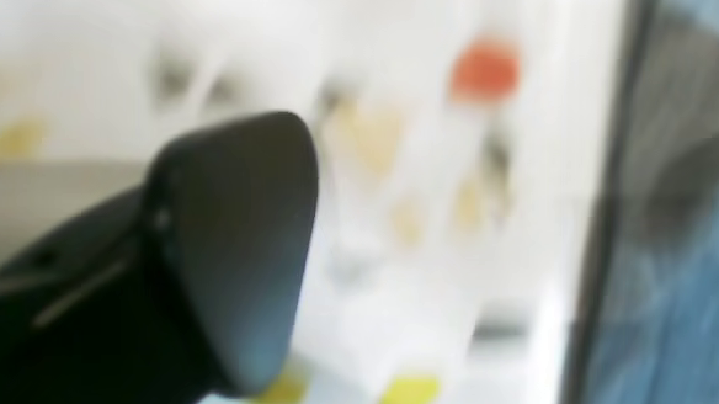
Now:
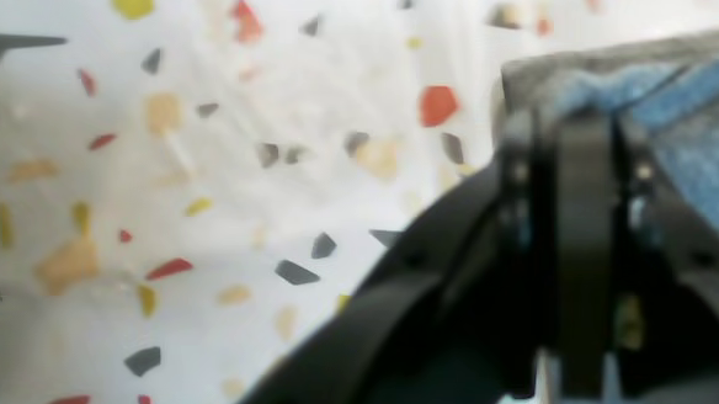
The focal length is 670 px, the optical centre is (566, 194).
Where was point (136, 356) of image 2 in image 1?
out of view
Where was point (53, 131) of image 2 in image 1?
out of view
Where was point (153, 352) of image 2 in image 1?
out of view
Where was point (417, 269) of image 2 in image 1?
on the gripper
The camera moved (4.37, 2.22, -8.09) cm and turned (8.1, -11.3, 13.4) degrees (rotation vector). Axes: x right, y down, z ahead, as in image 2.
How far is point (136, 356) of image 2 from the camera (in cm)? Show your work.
Match in image 1: out of view, so can't triangulate
Depth ≈ 19.9 cm
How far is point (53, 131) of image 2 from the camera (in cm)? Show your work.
Match in image 1: out of view, so can't triangulate
Depth ≈ 19.8 cm
